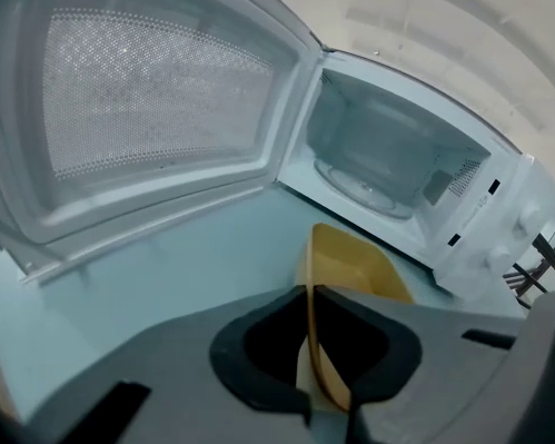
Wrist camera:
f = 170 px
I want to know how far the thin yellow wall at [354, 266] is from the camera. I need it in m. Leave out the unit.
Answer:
0.168
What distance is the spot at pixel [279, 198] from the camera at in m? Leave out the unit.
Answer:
0.284
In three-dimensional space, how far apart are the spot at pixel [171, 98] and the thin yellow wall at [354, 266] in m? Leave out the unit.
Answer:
0.236
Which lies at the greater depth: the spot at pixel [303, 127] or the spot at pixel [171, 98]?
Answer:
spot at pixel [303, 127]
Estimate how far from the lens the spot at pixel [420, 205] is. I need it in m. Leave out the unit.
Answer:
0.295
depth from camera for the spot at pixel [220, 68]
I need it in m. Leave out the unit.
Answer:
0.117
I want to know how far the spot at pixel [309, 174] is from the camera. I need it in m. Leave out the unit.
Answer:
0.298
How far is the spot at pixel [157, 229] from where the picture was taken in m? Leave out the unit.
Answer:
0.169
